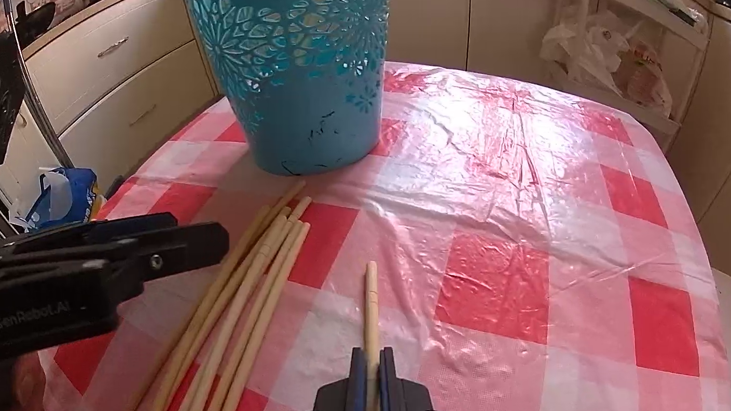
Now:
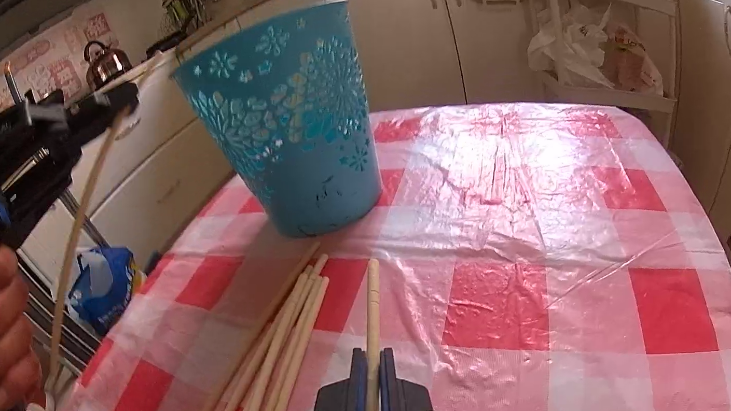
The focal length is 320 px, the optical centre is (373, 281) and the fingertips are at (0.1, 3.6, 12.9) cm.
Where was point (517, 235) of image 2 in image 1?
[523, 215]
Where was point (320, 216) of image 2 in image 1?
[310, 154]
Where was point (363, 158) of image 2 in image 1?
[370, 100]
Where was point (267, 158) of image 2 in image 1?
[265, 80]
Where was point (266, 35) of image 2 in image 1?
out of view
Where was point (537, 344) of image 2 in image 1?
[534, 335]
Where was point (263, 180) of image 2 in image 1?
[254, 104]
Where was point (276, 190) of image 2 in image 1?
[267, 117]
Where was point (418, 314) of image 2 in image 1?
[410, 281]
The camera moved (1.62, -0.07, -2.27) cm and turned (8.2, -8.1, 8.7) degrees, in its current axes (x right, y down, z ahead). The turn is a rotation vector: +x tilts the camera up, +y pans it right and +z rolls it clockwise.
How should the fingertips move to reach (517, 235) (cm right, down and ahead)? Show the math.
In image 1: (523, 215)
Lens distortion: large, but it has little effect on this depth
Without the rotation = (523, 215) rotated by (-8.2, 8.1, -8.7) degrees = (568, 232)
Shift in x = 568 − 517 = 51 px
Pixels from centre = 568 − 373 = 195 px
Depth = (focal length × move right − pixels from centre × move ahead) / shift = (320 × 1.62 − 195 × (-2.27)) / 51 = (518.4 − (-442.65)) / 51 = 961.05 / 51 = 18.8 cm
Right of the camera ≈ 9.2 cm
Down from the camera ≈ -3.0 cm
From the fingertips = (right, down, depth) − fingertips = (9.2, -3.0, 18.8) − (0.1, 3.6, 12.9) = (9.1, -6.6, 5.9) cm
Between the fingers? no
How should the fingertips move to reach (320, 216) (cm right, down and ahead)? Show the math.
In image 1: (310, 154)
Lens distortion: too large to triangulate
Depth by eye ≈ 22.7 cm
Right of the camera = (x − centre x) × depth / focal length = (320 − 373) × 22.7 / 320 = -3.8 cm
Down from the camera = (y − centre y) × depth / focal length = (216 − 281) × 22.7 / 320 = -4.6 cm
From the fingertips = (right, down, depth) − fingertips = (-3.8, -4.6, 22.7) − (0.1, 3.6, 12.9) = (-3.9, -8.2, 9.8) cm
Between the fingers? no
